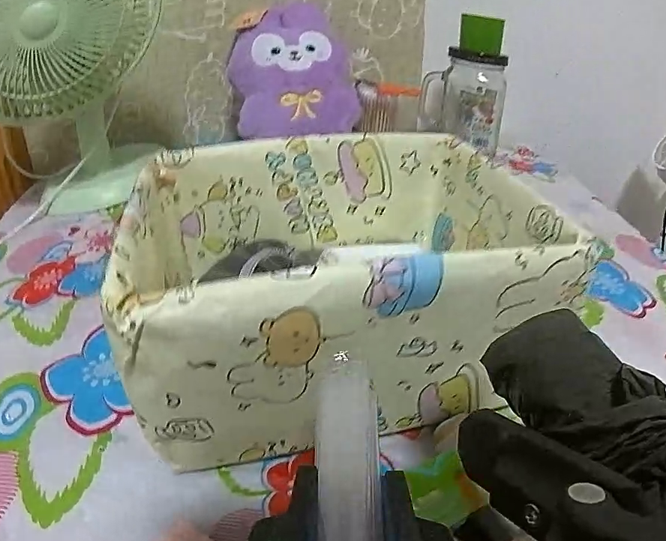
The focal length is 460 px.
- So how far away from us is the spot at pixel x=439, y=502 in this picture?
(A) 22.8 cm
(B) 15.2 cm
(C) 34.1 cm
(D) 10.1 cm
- (B)
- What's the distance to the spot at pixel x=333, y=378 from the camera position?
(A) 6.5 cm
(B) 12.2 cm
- (B)
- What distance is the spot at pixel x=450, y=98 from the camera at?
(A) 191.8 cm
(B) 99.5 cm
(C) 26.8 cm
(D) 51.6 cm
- (D)
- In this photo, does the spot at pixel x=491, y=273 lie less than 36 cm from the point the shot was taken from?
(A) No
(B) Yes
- (B)
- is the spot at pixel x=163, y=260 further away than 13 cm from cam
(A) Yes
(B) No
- (A)
